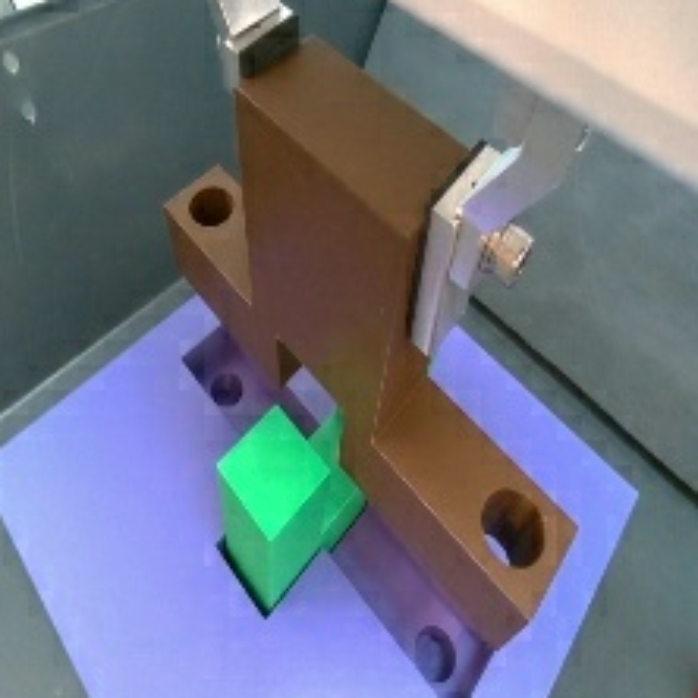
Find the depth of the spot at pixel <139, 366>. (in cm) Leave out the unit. 25.5
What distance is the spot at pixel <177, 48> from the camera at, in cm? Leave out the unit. 30.1
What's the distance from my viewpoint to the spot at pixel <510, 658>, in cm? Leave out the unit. 21.1
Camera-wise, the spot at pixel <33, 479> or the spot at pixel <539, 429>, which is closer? spot at pixel <33, 479>
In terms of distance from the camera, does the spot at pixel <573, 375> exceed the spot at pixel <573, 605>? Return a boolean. True
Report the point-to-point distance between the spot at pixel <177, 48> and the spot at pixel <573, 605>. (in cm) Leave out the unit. 31.9
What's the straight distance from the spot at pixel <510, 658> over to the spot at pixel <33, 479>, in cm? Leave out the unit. 22.0
